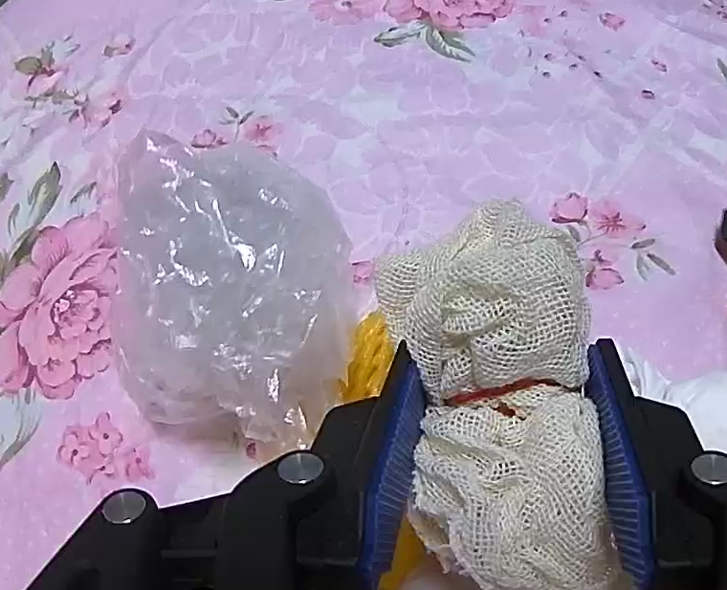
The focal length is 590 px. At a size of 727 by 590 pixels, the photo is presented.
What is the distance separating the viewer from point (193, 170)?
123mm

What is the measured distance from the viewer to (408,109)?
0.27 meters

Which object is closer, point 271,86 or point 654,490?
point 654,490

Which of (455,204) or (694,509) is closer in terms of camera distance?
(694,509)

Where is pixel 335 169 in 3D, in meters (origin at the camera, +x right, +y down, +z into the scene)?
(-0.013, -0.052, 0.244)

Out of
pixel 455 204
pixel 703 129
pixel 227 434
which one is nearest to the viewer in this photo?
pixel 227 434

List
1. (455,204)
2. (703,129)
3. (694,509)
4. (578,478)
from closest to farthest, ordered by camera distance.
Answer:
1. (694,509)
2. (578,478)
3. (455,204)
4. (703,129)

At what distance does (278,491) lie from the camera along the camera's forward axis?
0.08m

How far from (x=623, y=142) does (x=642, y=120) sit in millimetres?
22

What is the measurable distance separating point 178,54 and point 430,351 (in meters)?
0.26

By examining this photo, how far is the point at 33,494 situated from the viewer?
0.17 metres

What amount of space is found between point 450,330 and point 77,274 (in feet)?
0.56

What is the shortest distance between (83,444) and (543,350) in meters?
0.15

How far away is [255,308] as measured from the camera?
128 mm

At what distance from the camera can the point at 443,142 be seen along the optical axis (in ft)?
0.82

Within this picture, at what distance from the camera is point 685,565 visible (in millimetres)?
59

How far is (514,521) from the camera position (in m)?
0.09

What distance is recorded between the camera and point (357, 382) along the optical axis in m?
0.17

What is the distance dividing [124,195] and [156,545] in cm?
8.1

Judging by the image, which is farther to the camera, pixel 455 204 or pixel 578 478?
pixel 455 204

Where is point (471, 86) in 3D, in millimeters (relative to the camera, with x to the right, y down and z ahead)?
(51, -102, 273)

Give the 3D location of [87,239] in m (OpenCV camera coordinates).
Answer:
(-0.117, -0.019, 0.227)
